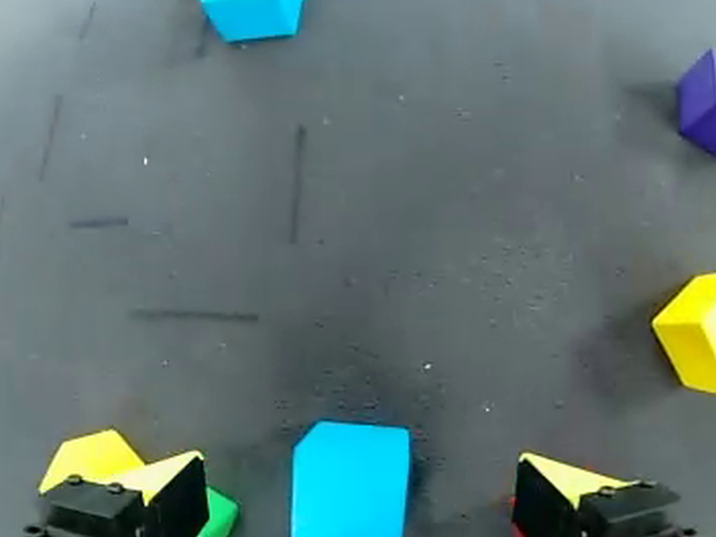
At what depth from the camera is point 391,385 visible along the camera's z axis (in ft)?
0.43

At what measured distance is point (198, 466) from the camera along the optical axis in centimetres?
9.9

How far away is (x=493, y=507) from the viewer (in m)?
0.12

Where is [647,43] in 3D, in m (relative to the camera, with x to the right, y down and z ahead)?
(0.126, -0.102, 0.137)

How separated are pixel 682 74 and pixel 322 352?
0.628ft

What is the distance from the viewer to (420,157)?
14.0 cm

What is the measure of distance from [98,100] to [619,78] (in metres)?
0.23

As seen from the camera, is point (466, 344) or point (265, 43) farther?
point (265, 43)

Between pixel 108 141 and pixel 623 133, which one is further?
pixel 108 141

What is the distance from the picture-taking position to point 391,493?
98mm

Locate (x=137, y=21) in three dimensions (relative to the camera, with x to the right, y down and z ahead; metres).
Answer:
(-0.109, -0.126, 0.167)

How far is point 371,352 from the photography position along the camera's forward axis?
0.437 feet

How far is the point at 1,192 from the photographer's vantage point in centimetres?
16.5

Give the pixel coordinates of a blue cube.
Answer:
[350, 489]

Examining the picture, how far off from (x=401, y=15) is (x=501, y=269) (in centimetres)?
10.7

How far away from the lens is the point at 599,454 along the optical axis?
119 millimetres

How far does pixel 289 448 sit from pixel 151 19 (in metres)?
0.20
